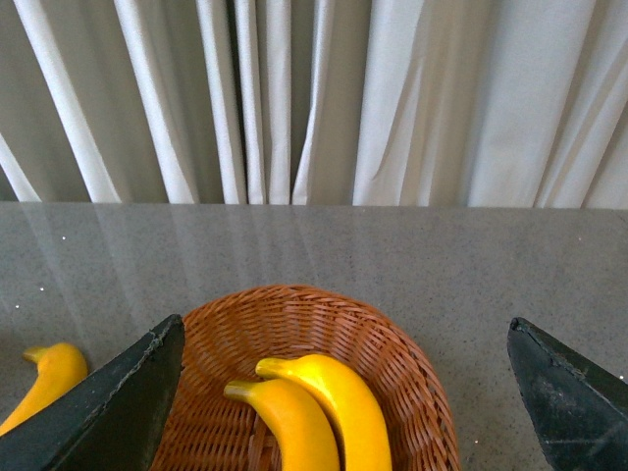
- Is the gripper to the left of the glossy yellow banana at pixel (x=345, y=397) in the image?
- yes
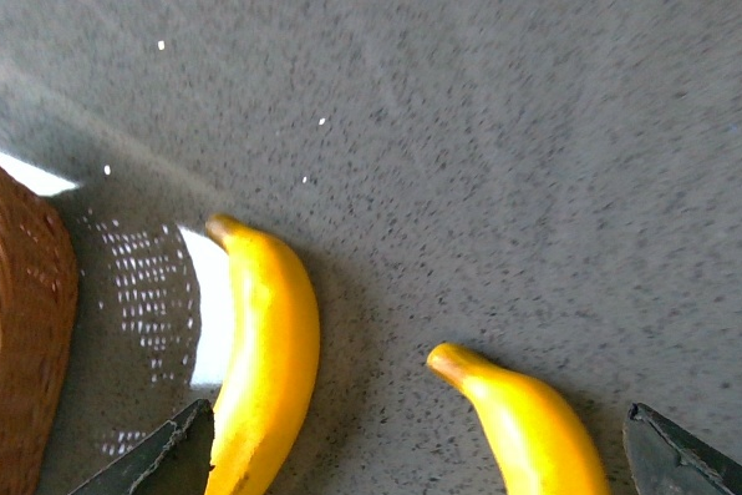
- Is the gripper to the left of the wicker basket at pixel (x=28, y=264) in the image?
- no
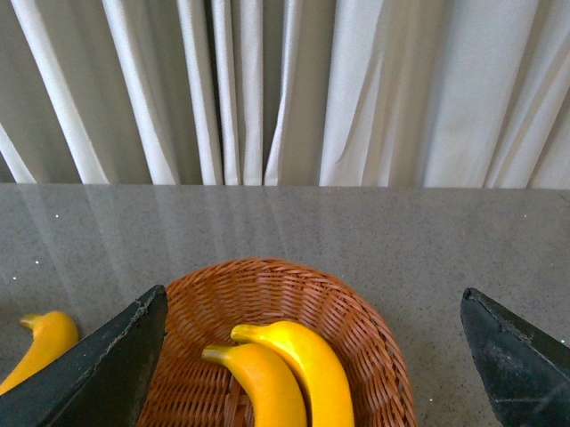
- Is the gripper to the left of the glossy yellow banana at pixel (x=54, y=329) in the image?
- no
